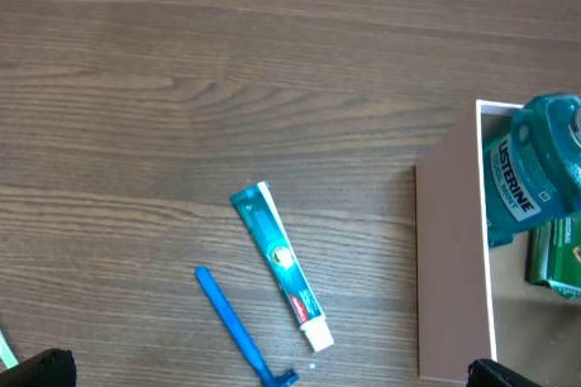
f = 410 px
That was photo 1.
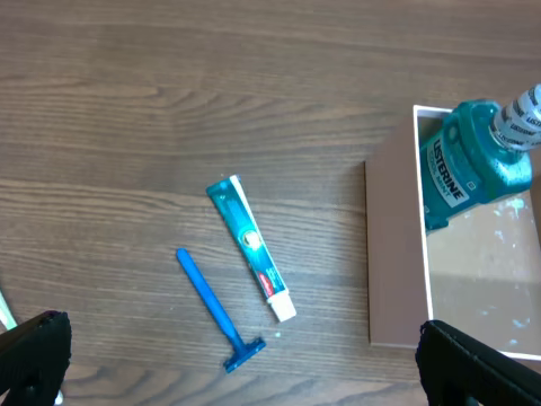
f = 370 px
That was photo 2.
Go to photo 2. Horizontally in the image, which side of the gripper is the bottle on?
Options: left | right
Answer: right
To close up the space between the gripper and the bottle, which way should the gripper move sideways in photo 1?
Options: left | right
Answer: right
